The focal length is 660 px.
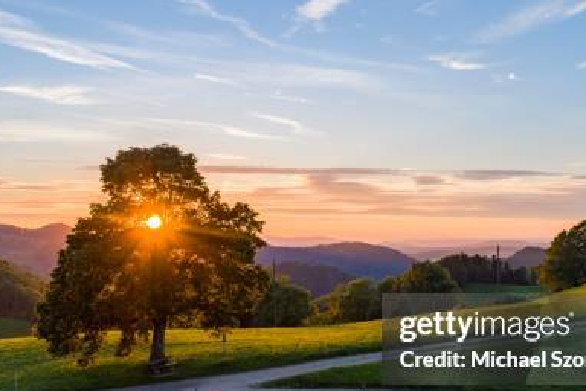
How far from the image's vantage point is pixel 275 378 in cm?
3371

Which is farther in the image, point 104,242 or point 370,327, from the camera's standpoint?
point 370,327

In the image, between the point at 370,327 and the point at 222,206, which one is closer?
the point at 222,206

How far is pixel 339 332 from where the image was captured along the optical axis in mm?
54007

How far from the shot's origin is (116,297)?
35.2 metres

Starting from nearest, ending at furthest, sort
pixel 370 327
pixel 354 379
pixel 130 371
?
pixel 354 379 → pixel 130 371 → pixel 370 327

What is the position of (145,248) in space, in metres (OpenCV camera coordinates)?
(-8.08, 2.92, 36.16)

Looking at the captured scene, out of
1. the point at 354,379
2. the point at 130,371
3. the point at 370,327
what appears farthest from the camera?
the point at 370,327

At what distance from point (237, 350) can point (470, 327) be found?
16.8 meters

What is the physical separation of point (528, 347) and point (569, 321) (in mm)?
10555

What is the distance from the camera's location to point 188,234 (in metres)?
37.0

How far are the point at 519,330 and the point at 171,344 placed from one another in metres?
25.3

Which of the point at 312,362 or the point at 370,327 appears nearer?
the point at 312,362

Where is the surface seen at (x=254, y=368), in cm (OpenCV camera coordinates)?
(-223, 996, 3732)

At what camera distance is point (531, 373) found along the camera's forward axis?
3222 centimetres

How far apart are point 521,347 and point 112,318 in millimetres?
24114

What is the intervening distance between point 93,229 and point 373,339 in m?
20.0

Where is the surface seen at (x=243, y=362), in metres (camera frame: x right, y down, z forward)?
(-2.93, 9.88, 38.40)

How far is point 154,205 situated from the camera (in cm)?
3699

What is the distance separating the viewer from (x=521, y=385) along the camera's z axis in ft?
97.1

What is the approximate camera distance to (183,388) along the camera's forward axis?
32.8 meters

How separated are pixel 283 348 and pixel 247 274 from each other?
6774mm

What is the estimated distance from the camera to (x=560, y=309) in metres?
54.4
